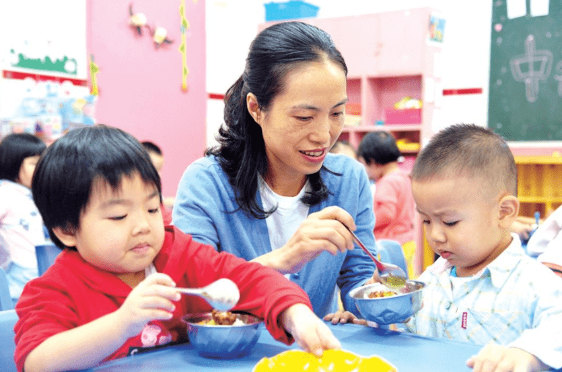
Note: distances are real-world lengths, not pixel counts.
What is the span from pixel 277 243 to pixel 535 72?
16.4 ft

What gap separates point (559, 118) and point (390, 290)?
16.7 feet

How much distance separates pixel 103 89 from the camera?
542 centimetres

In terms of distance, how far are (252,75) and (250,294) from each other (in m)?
0.68

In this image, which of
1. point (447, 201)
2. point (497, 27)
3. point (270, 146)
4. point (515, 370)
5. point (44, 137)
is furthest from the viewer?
point (497, 27)

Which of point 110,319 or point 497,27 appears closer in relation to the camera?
point 110,319

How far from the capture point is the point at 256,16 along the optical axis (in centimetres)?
761

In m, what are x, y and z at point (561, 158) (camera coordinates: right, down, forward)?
(2.53, -0.25, 5.17)

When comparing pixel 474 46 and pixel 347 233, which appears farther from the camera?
pixel 474 46

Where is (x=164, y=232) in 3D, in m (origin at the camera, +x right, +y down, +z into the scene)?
(-0.24, 0.10, 1.18)

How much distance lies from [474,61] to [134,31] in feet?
12.0

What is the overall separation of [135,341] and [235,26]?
6571 millimetres

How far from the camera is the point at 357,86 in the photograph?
22.3 ft

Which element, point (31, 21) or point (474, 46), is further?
point (474, 46)

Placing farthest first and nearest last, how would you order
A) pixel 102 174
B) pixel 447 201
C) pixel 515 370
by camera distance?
pixel 447 201
pixel 102 174
pixel 515 370

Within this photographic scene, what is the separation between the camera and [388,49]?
20.8 feet

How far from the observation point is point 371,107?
21.6ft

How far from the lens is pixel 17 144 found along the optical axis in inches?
136

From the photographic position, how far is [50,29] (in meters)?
4.80

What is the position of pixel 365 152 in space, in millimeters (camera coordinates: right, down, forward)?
(701, -275, 4738)

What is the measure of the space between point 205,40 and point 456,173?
18.8 feet

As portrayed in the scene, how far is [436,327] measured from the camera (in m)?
1.38

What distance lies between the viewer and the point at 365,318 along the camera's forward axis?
118cm
